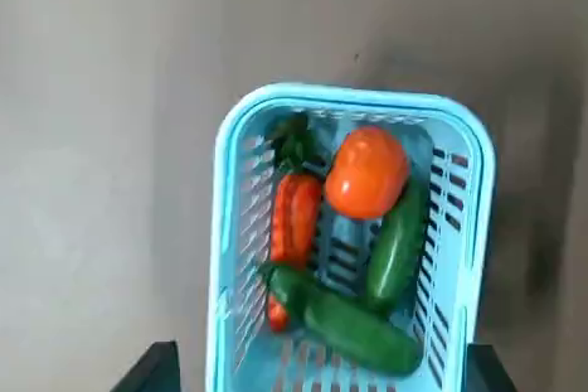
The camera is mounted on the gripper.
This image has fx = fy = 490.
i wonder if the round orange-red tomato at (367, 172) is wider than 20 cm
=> no
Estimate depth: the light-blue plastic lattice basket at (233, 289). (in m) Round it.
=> Looks like 0.38 m.
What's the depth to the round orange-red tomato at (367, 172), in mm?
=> That's 419 mm.
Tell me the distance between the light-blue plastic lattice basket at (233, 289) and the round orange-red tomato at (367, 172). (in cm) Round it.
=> It's about 14 cm.
